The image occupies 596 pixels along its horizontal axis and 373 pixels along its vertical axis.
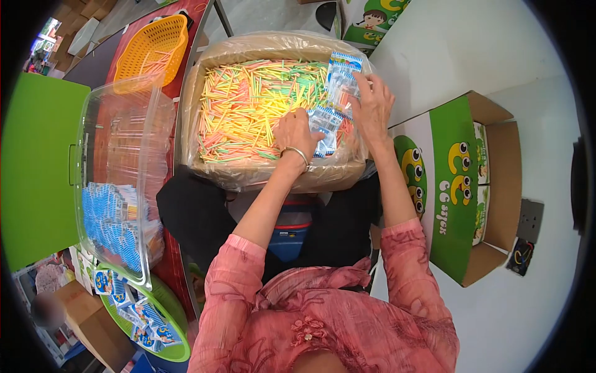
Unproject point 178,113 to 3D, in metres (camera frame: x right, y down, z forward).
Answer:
(-0.267, -0.172, 0.367)

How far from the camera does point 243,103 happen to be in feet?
1.409

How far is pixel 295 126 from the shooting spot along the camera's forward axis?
355 mm

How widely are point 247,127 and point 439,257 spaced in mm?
498

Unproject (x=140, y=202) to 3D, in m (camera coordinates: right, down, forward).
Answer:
(-0.283, 0.029, 0.274)

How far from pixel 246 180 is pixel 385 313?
1.165 feet

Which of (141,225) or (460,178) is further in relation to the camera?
(141,225)

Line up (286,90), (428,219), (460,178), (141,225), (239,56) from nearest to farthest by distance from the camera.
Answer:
(460,178) → (141,225) → (428,219) → (239,56) → (286,90)

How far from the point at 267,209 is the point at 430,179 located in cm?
31.2

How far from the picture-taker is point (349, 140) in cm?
42.9

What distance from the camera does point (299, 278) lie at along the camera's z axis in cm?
37.7

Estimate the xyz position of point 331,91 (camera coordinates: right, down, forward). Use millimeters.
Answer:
(92, -225, 410)

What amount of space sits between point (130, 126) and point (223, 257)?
1.462 ft

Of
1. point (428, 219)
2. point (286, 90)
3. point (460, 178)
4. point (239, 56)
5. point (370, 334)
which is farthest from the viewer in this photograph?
point (286, 90)

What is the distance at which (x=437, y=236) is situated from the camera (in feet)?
0.915

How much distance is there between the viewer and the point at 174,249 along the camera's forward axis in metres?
0.412

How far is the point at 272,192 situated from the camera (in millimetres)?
314

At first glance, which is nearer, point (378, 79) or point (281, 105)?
point (378, 79)

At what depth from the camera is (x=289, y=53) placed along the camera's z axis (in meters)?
0.366

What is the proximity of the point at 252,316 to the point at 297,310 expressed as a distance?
0.248ft

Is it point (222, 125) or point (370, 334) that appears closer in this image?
point (370, 334)

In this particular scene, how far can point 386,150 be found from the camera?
32.3 centimetres

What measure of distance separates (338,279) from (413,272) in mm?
174
